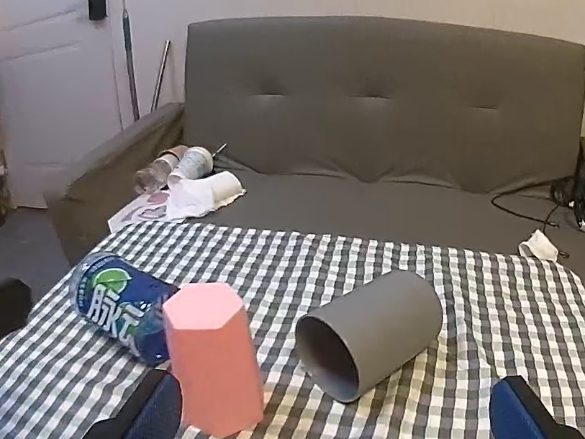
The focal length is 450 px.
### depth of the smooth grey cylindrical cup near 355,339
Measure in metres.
0.292 metres

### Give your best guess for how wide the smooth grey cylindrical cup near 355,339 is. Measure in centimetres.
6.6 centimetres

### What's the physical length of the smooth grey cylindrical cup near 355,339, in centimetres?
11.8 centimetres

